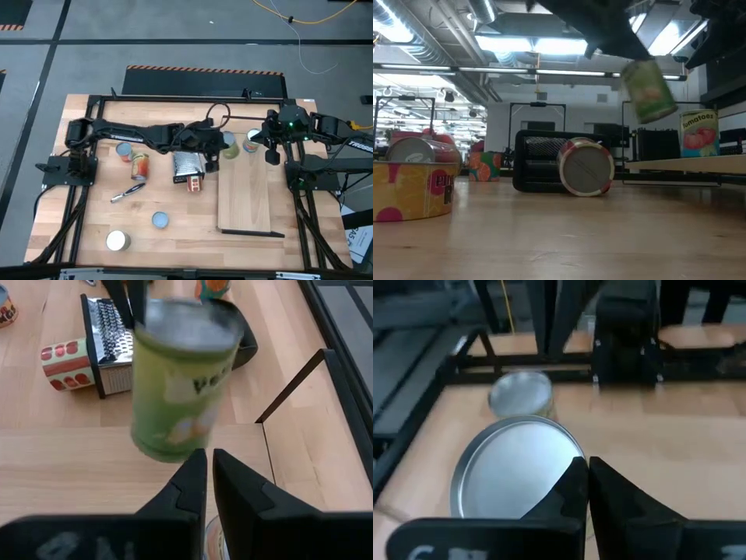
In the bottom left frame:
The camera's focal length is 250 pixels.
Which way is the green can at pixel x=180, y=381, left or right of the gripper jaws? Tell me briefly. Horizontally, the green can at pixel x=180, y=381 is offset from the gripper to the left.
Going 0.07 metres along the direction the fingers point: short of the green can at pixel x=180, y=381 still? no
